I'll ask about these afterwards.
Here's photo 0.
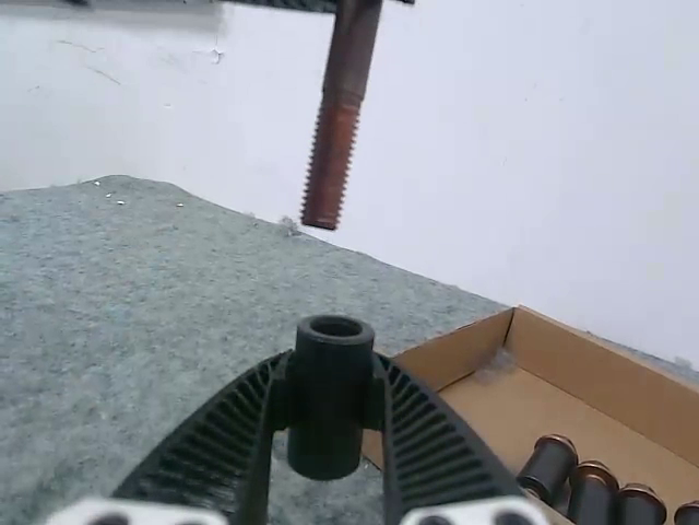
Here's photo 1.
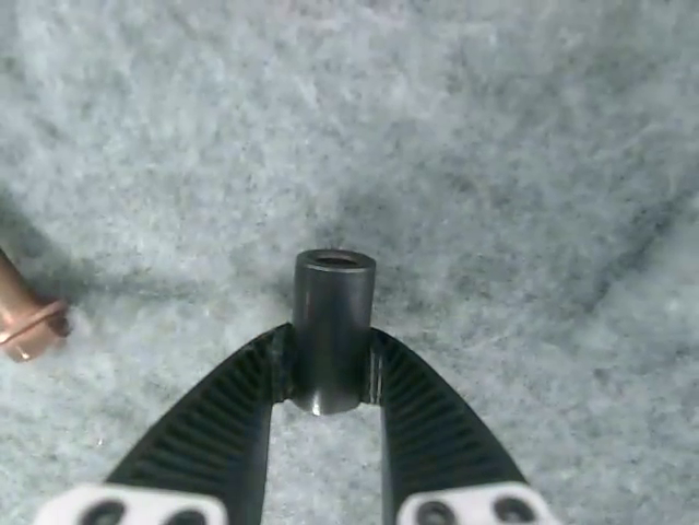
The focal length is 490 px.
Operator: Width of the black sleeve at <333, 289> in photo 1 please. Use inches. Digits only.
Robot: 0.7
